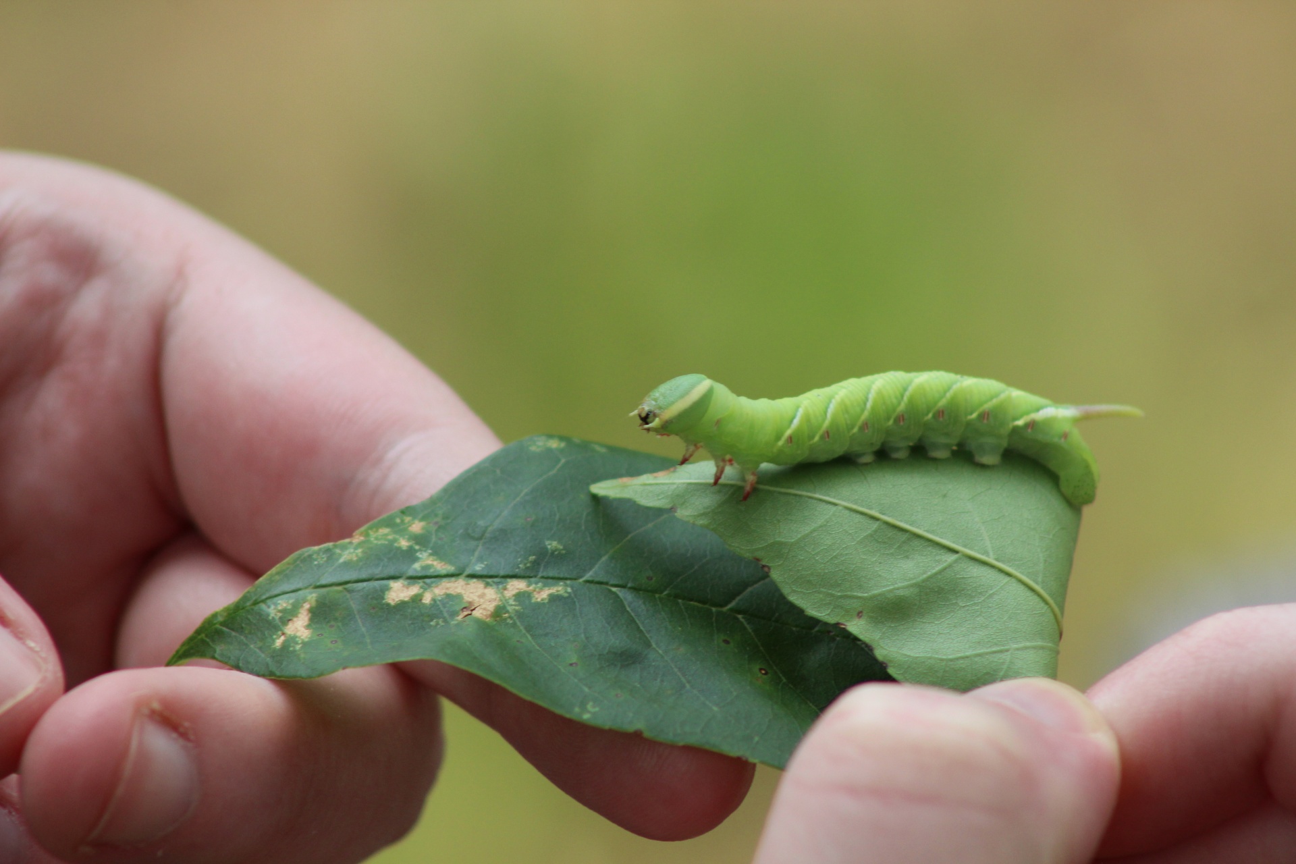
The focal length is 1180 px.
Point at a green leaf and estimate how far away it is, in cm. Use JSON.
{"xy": [553, 607], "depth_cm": 12.2}
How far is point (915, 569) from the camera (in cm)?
12.3
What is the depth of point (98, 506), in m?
0.180
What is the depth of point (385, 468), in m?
0.156
